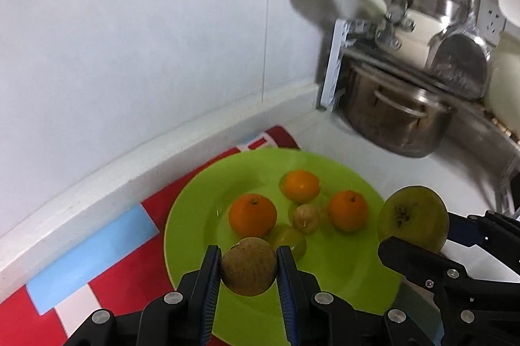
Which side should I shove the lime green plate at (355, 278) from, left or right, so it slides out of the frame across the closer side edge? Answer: left
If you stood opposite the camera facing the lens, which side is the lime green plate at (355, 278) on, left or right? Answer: left
